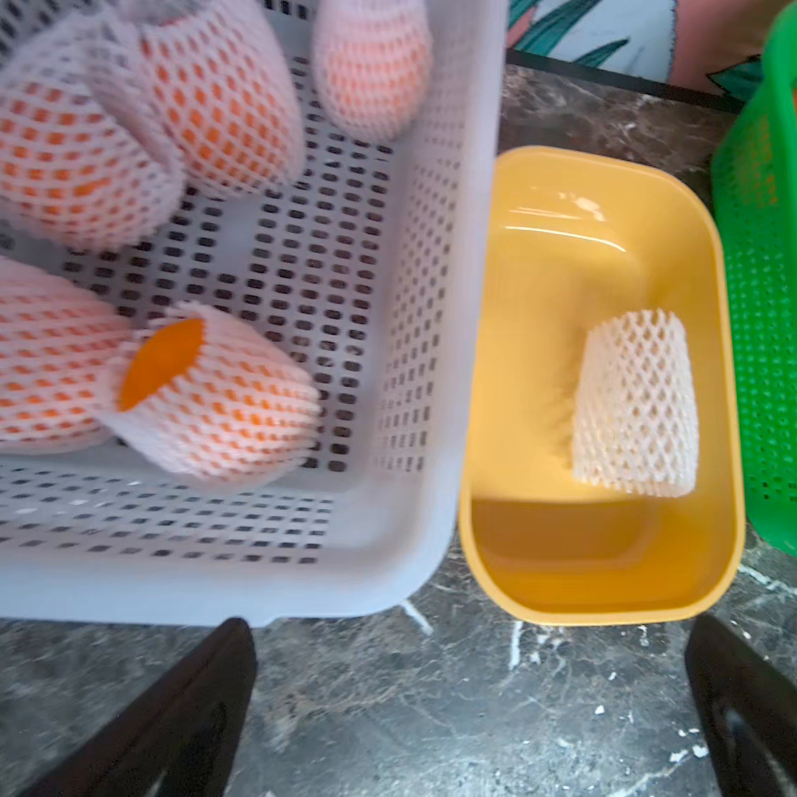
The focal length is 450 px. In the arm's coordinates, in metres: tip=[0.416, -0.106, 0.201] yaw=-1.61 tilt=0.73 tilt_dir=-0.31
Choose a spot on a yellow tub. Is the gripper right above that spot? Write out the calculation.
Yellow tub: pixel (529, 180)
Where the gripper would land: (419, 578)
Error right in the picture ≈ 0.070 m
Error up in the picture ≈ 0.206 m
Picture right, in the arm's axes = (cos(yaw), sin(yaw)) = (cos(-1.61), sin(-1.61)) = (-0.039, -0.999)
Picture up, in the arm's axes = (-sin(yaw), cos(yaw)) = (0.999, -0.039)
Move = error right × picture right + error up × picture up = 0.070 × (-0.039, -0.999) + 0.206 × (0.999, -0.039) = (0.203, -0.078) m
Goal = tip + move = (0.416, -0.106) + (0.203, -0.078) = (0.619, -0.184) m
Length of the move = √(0.203² + (-0.078)²) = 0.217 m
Lined up (within 0.02 m)? 0.217 ≥ 0.02, so no
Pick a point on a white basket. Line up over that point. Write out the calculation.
White basket: pixel (445, 346)
Where the gripper would land: (419, 578)
Error right in the picture ≈ 0.010 m
Error up in the picture ≈ 0.085 m
Picture right, in the arm's axes = (cos(yaw), sin(yaw)) = (cos(-1.61), sin(-1.61)) = (-0.039, -0.999)
Picture up, in the arm's axes = (-sin(yaw), cos(yaw)) = (0.999, -0.039)
Move = error right × picture right + error up × picture up = 0.010 × (-0.039, -0.999) + 0.085 × (0.999, -0.039) = (0.085, -0.013) m
Goal = tip + move = (0.416, -0.106) + (0.085, -0.013) = (0.501, -0.119) m
Length of the move = √(0.085² + (-0.013)²) = 0.086 m
Lined up before moving (within 0.02 m)? 0.086 ≥ 0.02, so no
